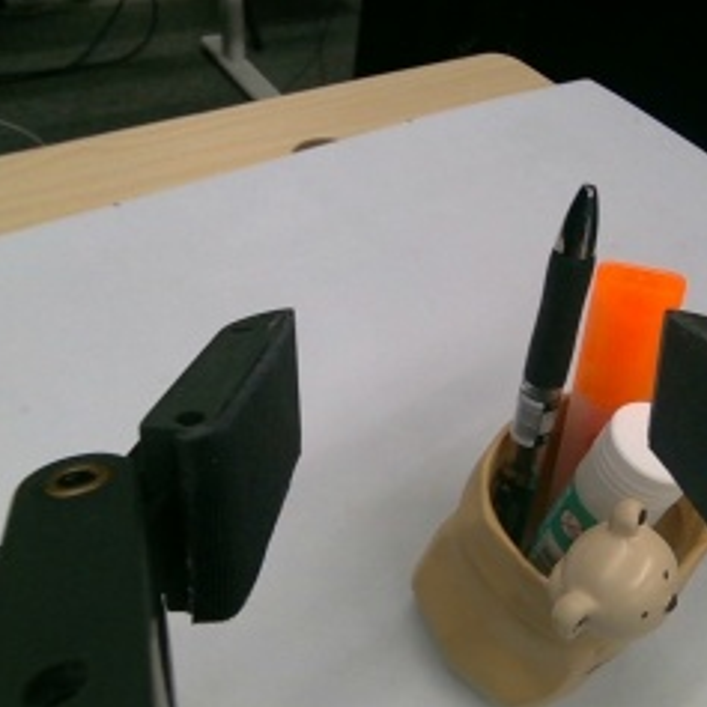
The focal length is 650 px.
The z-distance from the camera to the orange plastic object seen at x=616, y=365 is 184 mm.
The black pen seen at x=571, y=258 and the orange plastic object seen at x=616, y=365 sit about 43 mm from each other.
